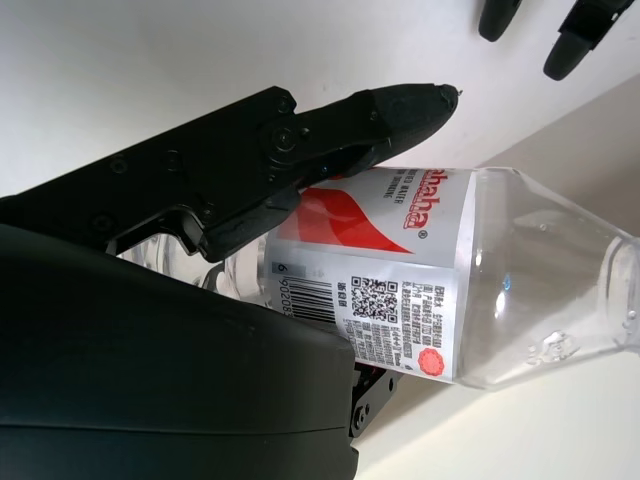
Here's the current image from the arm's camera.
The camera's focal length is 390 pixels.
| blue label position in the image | Blue label not found. |
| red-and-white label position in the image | (390, 259) |
